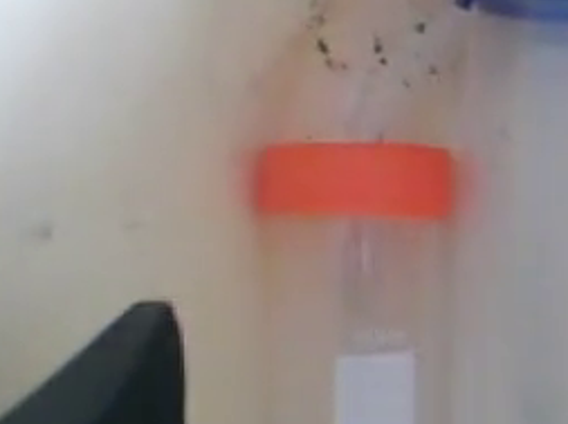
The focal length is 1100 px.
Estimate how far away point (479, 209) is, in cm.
20.5
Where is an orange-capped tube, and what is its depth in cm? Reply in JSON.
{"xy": [344, 281], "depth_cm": 20.7}
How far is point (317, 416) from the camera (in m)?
0.207
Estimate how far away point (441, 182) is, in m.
0.201
